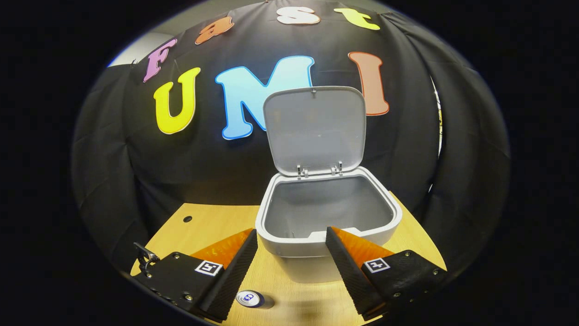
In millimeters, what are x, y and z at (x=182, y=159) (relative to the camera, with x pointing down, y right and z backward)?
(-20, -440, -492)

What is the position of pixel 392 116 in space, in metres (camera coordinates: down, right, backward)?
(-0.196, 0.378, -0.417)

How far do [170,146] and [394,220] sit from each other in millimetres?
731

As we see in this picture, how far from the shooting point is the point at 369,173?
0.824ft

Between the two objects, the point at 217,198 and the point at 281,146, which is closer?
the point at 281,146

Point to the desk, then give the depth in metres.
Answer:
[214,223], 0.470 metres

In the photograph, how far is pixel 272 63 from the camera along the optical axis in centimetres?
36.7

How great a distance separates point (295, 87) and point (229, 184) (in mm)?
457

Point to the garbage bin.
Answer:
(327, 256)

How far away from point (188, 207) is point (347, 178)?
69.4 centimetres

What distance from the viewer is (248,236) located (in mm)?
118

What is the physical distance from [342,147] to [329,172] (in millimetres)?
62

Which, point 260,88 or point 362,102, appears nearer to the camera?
point 362,102

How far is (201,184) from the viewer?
0.54 meters

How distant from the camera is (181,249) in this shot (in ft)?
1.05

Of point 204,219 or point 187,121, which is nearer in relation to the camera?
point 187,121

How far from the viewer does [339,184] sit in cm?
29.6

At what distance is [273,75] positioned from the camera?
1.241 feet

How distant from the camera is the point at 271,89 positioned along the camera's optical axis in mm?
393
